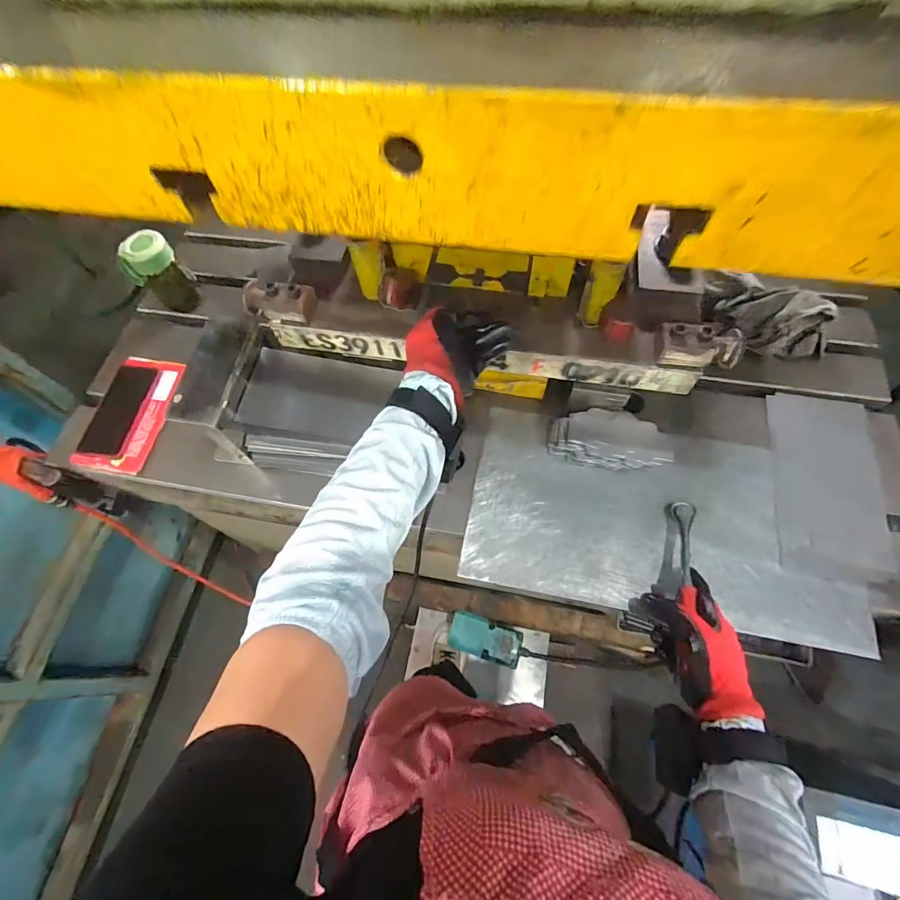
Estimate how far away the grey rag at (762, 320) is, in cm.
68.4
